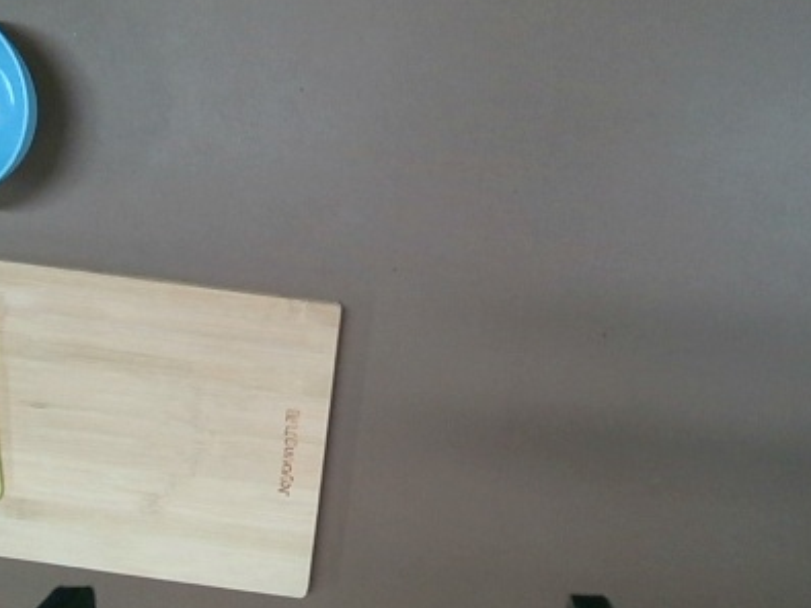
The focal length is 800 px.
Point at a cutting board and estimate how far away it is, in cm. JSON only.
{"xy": [163, 409], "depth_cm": 60.9}
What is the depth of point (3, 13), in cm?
57.0
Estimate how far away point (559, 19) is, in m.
0.563
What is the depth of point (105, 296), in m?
0.593
